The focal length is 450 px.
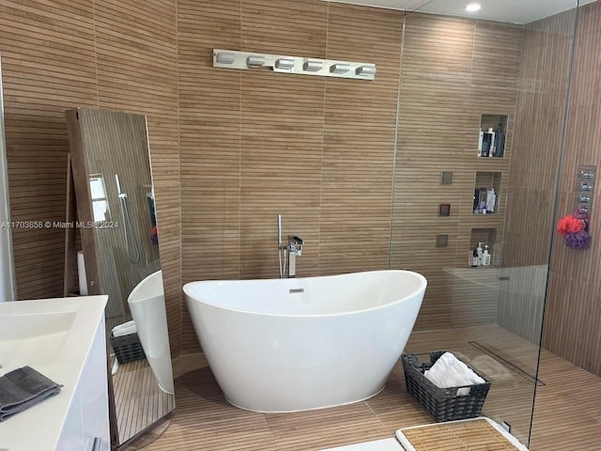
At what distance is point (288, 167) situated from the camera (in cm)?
359

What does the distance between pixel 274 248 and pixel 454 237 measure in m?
1.42

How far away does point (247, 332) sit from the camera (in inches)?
102

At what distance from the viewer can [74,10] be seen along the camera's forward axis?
2395mm

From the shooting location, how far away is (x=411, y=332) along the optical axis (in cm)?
338

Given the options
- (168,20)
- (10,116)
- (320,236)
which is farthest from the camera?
(320,236)

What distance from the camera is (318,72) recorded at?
11.5 ft

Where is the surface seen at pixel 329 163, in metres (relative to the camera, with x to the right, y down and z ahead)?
(0.24, -0.52, 3.69)

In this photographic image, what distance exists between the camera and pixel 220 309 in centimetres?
259

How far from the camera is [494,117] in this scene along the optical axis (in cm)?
314

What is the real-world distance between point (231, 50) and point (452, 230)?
2.16 m

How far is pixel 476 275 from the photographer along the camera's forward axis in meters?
3.31

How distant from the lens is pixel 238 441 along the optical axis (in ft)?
8.40

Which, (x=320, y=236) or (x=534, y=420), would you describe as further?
(x=320, y=236)

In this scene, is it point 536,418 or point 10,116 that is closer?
point 10,116

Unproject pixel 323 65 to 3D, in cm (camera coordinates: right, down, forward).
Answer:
(18, -125, 349)

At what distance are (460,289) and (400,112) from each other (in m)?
1.53

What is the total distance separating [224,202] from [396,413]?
1.95 meters

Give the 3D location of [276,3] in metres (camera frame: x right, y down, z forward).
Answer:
(-0.18, -1.66, 3.34)

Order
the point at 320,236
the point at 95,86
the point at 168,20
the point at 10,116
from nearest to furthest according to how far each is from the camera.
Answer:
1. the point at 10,116
2. the point at 95,86
3. the point at 168,20
4. the point at 320,236

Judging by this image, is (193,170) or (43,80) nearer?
(43,80)

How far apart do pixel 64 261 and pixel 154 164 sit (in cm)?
94

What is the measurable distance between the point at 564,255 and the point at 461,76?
1.68 meters
